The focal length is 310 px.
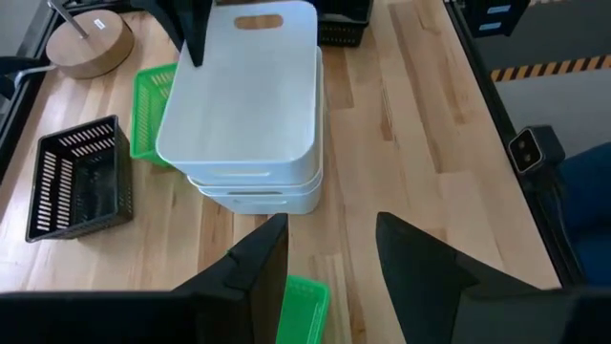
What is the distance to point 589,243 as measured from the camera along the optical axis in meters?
0.334

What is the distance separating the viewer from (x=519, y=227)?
0.353 meters

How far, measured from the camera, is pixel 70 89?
20.67 inches

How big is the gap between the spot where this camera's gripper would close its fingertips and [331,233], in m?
0.270

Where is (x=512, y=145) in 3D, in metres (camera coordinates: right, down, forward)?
(0.254, -0.036, 0.381)

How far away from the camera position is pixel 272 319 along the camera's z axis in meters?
0.077

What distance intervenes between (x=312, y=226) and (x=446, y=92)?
274mm

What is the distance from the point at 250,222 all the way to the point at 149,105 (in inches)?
9.43

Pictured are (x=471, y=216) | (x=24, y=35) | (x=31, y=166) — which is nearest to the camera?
(x=471, y=216)

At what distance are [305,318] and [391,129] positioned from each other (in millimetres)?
265

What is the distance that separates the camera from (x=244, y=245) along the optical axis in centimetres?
7.8

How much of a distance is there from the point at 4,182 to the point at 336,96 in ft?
1.675

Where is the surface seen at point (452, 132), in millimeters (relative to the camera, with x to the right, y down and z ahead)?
(194, -57, 415)

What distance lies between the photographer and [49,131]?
490mm

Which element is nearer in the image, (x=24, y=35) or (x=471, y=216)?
(x=471, y=216)

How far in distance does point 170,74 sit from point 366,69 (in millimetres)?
297

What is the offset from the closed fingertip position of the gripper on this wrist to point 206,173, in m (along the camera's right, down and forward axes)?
(-0.096, -0.020, 0.154)

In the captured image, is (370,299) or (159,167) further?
(159,167)

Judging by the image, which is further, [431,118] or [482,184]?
[431,118]

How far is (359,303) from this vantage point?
337 millimetres

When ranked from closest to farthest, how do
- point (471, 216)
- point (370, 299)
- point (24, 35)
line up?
point (370, 299) < point (471, 216) < point (24, 35)

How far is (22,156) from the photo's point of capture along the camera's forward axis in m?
0.473

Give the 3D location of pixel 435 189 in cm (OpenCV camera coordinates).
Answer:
(15.9, 1.8, 38.3)

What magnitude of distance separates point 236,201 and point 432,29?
41.9cm

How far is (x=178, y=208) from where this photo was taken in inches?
16.11

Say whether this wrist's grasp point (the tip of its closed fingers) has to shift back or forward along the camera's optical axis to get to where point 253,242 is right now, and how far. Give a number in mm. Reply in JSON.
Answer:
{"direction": "back", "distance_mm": 29}

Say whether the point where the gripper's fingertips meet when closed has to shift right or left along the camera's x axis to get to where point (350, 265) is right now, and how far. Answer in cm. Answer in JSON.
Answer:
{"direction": "right", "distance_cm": 3.9}
